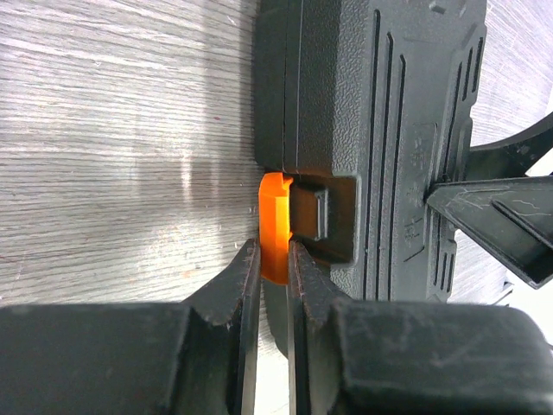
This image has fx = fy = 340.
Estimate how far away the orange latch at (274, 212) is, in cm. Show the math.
Real size ≈ 4.8 cm
Edge pixels: (272, 281), (276, 173)
Apparent size = sqrt((276 - 272)^2 + (281 - 173)^2) = 108 px
Depth = focal length * real size / apparent size = 340 * 4.8 / 108 = 15.1 cm
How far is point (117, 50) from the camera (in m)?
0.135
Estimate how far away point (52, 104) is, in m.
0.125
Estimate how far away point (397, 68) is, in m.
0.152
